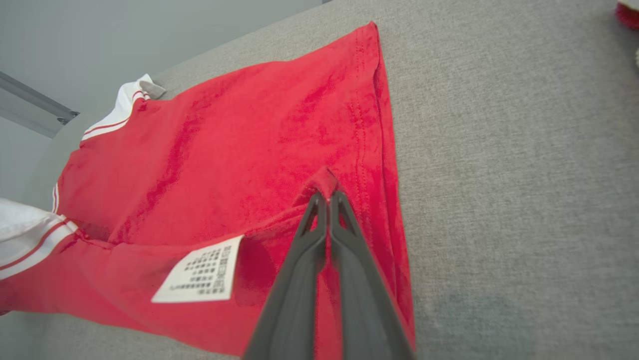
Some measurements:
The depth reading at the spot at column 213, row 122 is 22 cm.
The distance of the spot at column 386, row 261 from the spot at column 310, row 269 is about 7 cm.
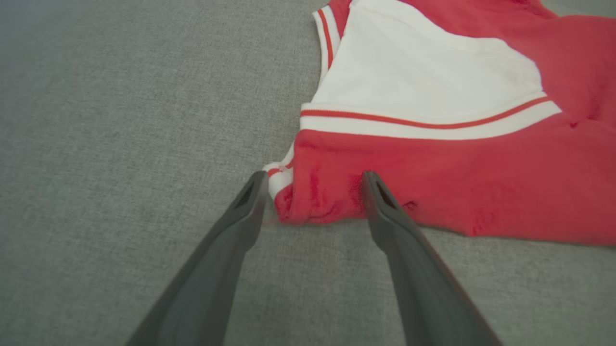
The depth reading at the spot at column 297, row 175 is 11 cm.
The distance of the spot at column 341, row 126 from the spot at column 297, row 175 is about 4 cm.
